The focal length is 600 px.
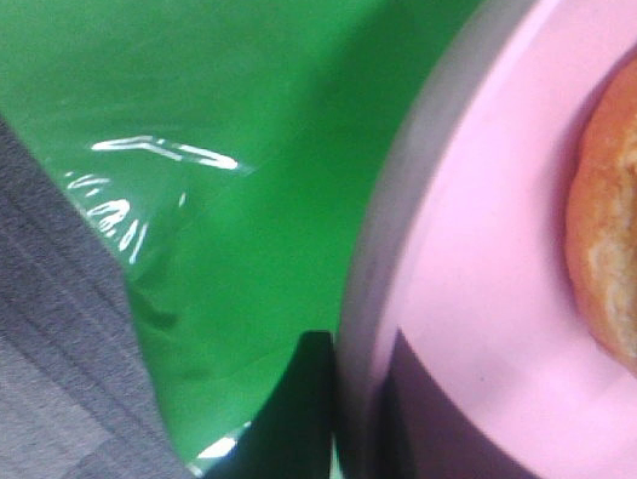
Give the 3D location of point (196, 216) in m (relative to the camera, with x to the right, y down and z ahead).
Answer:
(-0.038, -0.007, 0.191)

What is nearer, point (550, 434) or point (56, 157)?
point (550, 434)

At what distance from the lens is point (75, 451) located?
97.4 cm

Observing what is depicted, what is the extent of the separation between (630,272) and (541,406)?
0.038 m

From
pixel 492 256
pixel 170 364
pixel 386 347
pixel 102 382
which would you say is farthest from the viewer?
pixel 102 382

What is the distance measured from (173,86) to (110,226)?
0.045 meters

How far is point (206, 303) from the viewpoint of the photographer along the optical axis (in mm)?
204

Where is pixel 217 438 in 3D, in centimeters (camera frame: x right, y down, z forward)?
(-3.6, 7.2, 22.5)

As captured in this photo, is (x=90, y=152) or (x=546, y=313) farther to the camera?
(x=90, y=152)

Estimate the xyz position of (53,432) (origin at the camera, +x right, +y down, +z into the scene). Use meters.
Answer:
(-0.396, 0.288, 0.944)

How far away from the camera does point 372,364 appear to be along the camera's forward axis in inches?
3.84

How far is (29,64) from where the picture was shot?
0.156 metres

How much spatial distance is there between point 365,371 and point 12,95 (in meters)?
0.121

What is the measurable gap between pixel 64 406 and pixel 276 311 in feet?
2.748

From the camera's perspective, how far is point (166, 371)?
0.682ft

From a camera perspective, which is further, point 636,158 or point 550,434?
point 550,434

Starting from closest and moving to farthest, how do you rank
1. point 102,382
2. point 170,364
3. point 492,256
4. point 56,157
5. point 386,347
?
point 386,347 < point 492,256 < point 56,157 < point 170,364 < point 102,382

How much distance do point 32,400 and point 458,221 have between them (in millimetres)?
939

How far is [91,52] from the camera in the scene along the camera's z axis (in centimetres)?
16.2

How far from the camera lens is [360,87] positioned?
0.664ft

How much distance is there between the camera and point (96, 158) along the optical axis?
17.2 centimetres

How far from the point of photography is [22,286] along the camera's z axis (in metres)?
0.847
